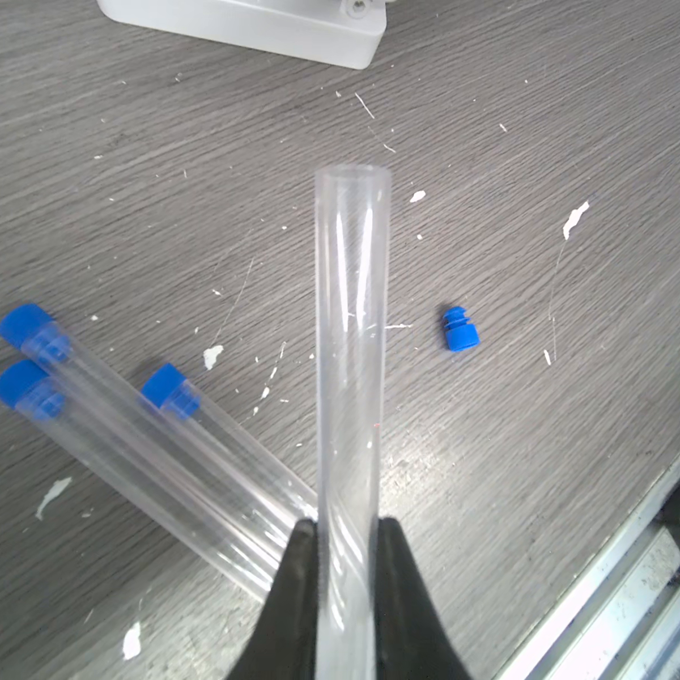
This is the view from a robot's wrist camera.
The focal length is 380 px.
Prompt: how far left or right do the fingers have to go to be in line with the loose blue stopper at pixel [459, 330]
Use cm.
Response: 6.5 centimeters to the right

Prompt: In gripper-forward terms, how far away is the loose blue stopper at pixel [459, 330] from the tips (cm)?
Response: 11.4 centimeters

